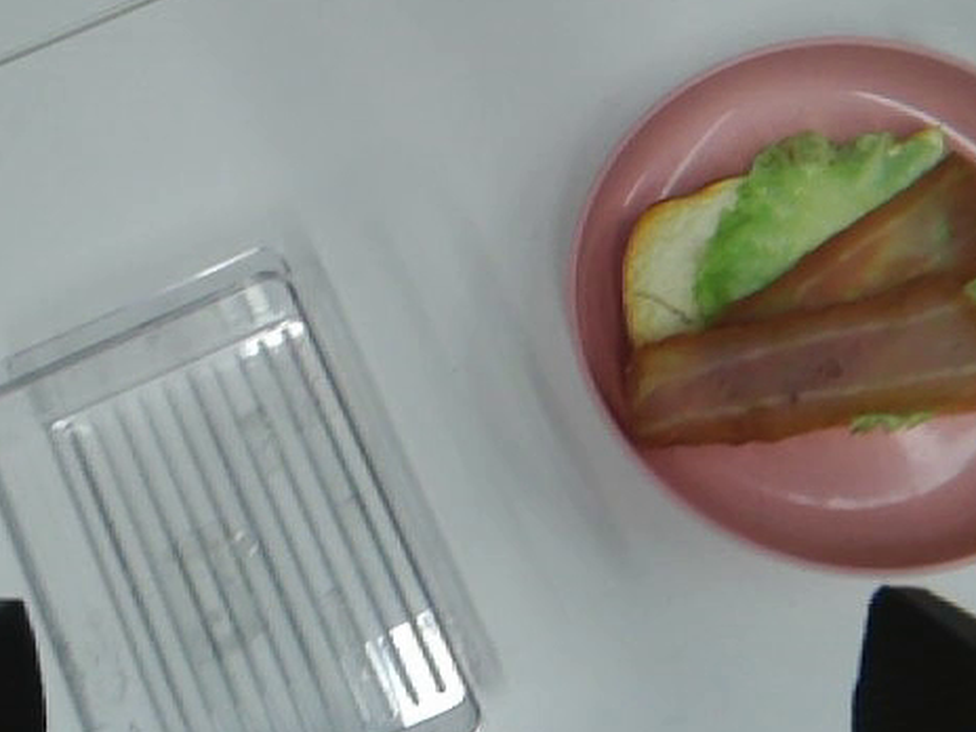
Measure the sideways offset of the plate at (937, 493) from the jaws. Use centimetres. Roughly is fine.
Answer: 19 to the right
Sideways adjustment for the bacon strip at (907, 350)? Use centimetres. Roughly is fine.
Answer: 17 to the right
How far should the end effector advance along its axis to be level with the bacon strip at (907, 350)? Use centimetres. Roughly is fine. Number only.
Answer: 25
